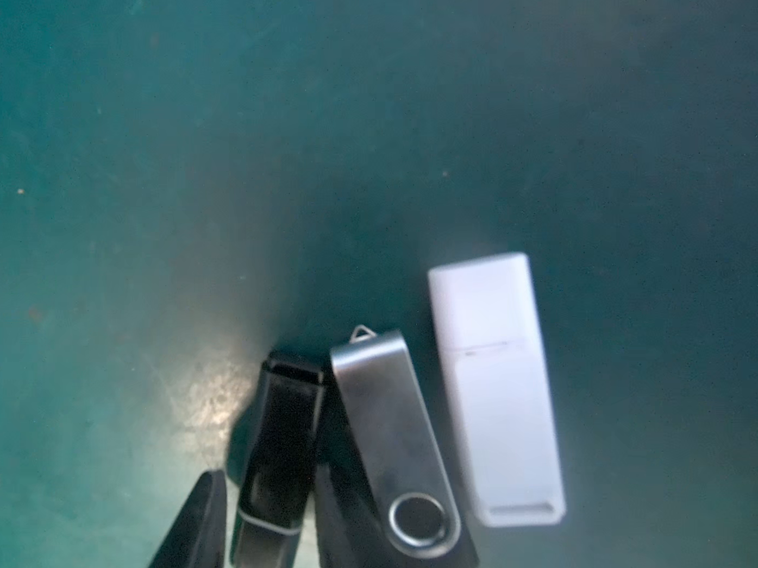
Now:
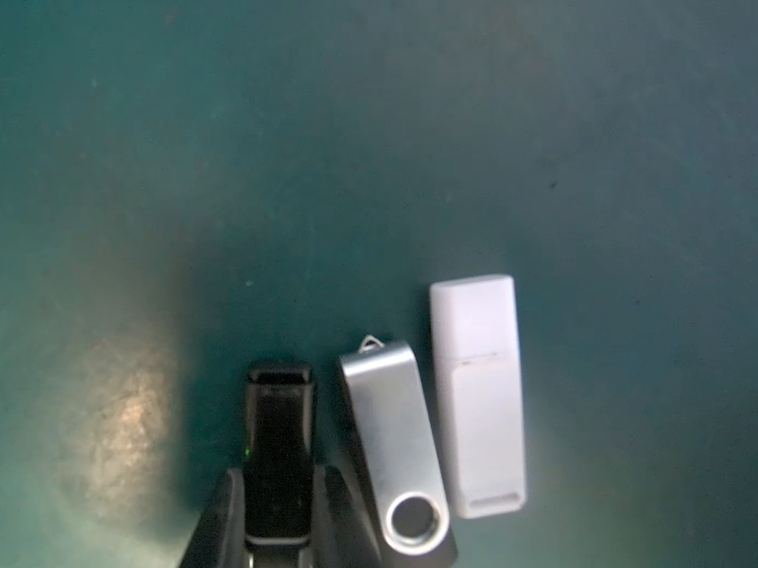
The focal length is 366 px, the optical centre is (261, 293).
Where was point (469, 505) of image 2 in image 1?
[489, 512]
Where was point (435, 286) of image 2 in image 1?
[433, 271]
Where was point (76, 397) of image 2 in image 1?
[109, 385]
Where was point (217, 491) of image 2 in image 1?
on the gripper
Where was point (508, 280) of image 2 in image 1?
[521, 258]
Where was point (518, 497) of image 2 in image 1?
[552, 507]
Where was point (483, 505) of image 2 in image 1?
[508, 513]
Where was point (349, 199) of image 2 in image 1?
[335, 189]
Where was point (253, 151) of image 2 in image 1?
[238, 155]
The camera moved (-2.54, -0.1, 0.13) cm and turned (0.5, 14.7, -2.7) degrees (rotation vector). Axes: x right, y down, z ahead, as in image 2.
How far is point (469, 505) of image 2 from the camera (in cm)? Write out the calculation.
Match in image 1: (489, 512)
Lens distortion: small, but non-square pixels can throw off triangulation
Depth by eye ≈ 9.0 cm
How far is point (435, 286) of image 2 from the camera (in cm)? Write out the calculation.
Match in image 1: (433, 271)
Lens distortion: small
With the camera's turn undone = (433, 271) rotated by (-0.5, -14.7, 2.7) degrees = (329, 281)
Disparity in x = 329 − 435 = -106 px
Pixels from centre = 329 − 261 = 68 px
Depth = (focal length × move right − pixels from centre × move ahead) / disparity = (366 × (-2.54) − 68 × 0.13) / (-106) = (-929.64 − 8.84) / (-106) = -938.48 / (-106) = 8.9 cm
